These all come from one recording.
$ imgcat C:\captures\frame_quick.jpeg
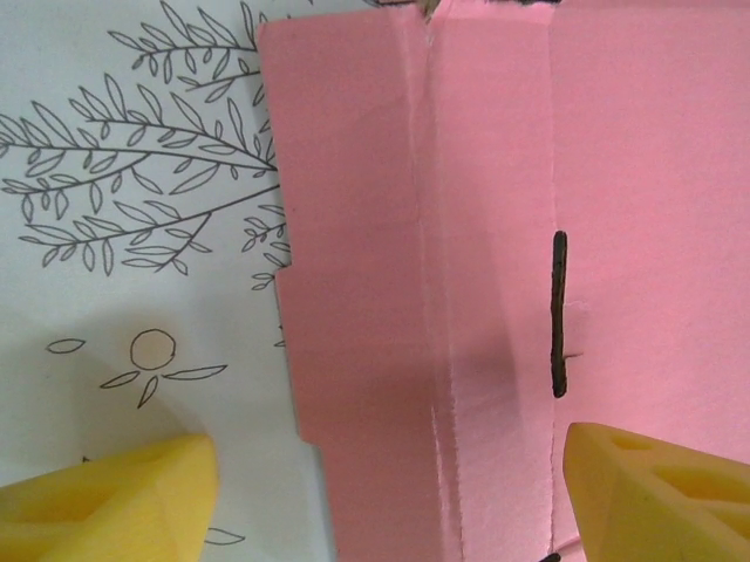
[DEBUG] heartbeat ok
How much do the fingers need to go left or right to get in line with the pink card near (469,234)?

right 0.016 m

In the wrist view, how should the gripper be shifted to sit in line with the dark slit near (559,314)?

right 0.040 m, up 0.018 m

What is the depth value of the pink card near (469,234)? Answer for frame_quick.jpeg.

roughly 0.092 m

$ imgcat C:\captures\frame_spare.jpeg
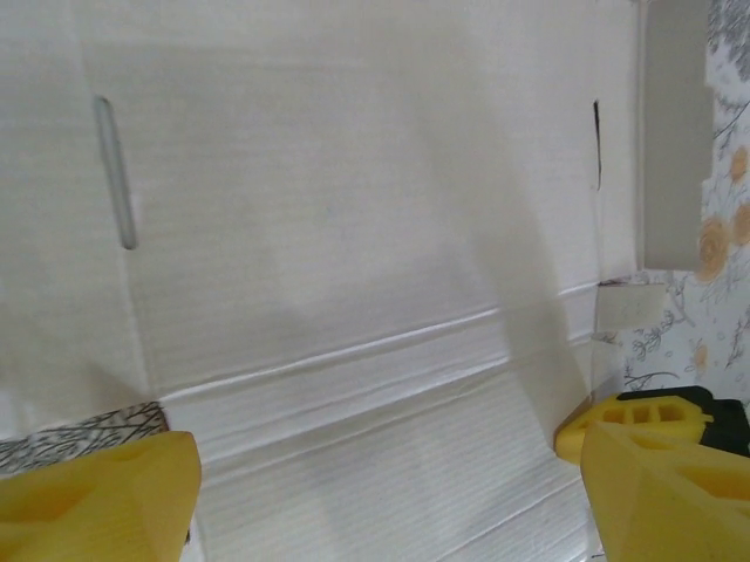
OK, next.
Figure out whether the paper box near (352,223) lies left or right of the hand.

left

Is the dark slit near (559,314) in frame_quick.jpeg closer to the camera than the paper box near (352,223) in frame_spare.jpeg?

yes

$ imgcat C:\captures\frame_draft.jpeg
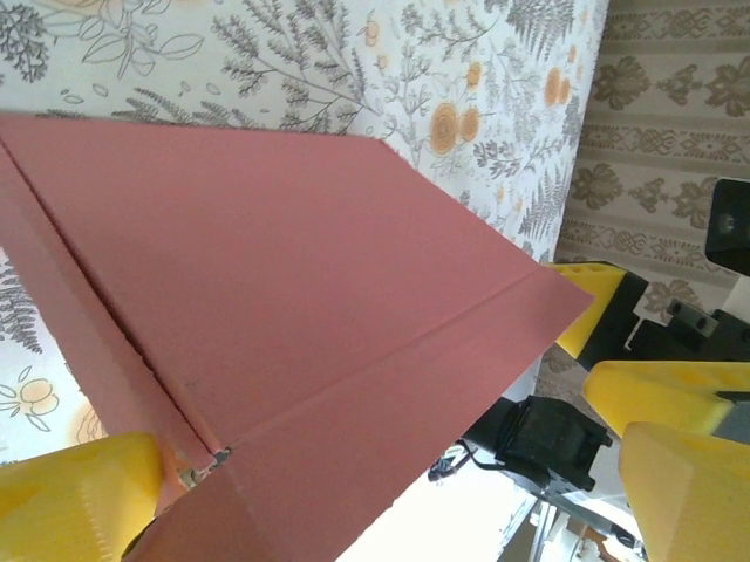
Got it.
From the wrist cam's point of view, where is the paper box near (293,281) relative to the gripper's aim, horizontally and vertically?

left 0.028 m, up 0.010 m

